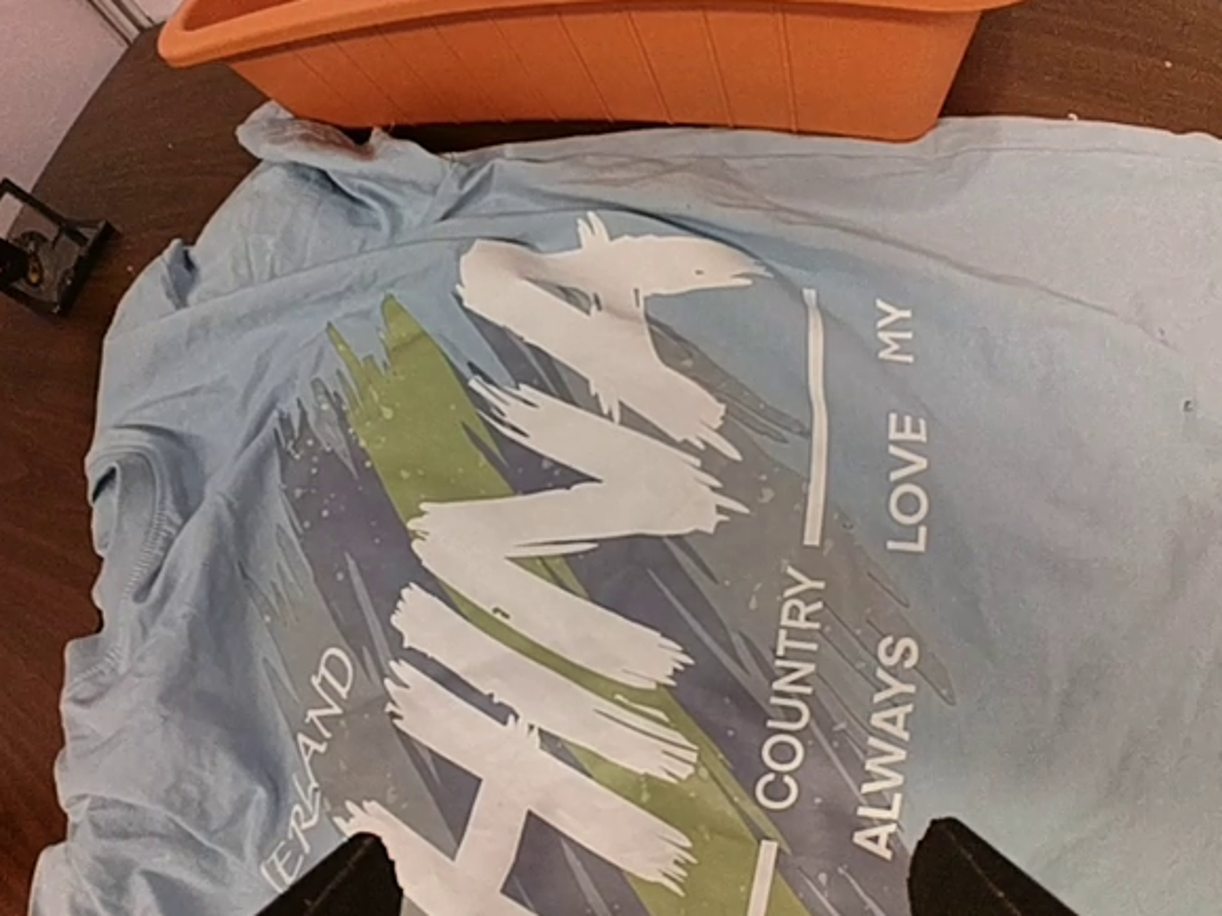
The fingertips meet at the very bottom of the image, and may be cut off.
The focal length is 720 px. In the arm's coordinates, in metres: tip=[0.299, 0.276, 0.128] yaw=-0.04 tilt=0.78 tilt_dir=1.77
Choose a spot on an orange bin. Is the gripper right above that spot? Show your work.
Orange bin: at (792, 60)
Spot straight below the gripper: (740, 797)
Offset right in the picture ≈ 0.040 m
Offset up in the picture ≈ 0.229 m
Picture right, in the arm's axes = (cos(yaw), sin(yaw)) = (cos(-0.04), sin(-0.04)) = (0.999, -0.040)
Picture up, in the arm's axes = (-sin(yaw), cos(yaw)) = (0.040, 0.999)
Move = offset right · picture right + offset up · picture up = 0.040 · (0.999, -0.040) + 0.229 · (0.040, 0.999) = (0.049, 0.227) m
Goal = tip + move = (0.299, 0.276) + (0.049, 0.227) = (0.348, 0.503) m
Length of the move = √(0.049² + 0.227²) = 0.232 m
Lined up (within 0.02 m)? 0.232 ≥ 0.02, so no
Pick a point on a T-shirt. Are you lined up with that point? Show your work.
T-shirt: at (638, 524)
Spot straight below the gripper: (740, 797)
Offset right in the picture ≈ -0.028 m
Offset up in the picture ≈ 0.086 m
Picture right, in the arm's axes = (cos(yaw), sin(yaw)) = (cos(-0.04), sin(-0.04)) = (0.999, -0.040)
Picture up, in the arm's axes = (-sin(yaw), cos(yaw)) = (0.040, 0.999)
Move = offset right · picture right + offset up · picture up = -0.028 · (0.999, -0.040) + 0.086 · (0.040, 0.999) = (-0.025, 0.087) m
Goal = tip + move = (0.299, 0.276) + (-0.025, 0.087) = (0.274, 0.363) m
Length of the move = √((-0.025)² + 0.087²) = 0.091 m
Lined up (within 0.02 m)? 0.091 ≥ 0.02, so no
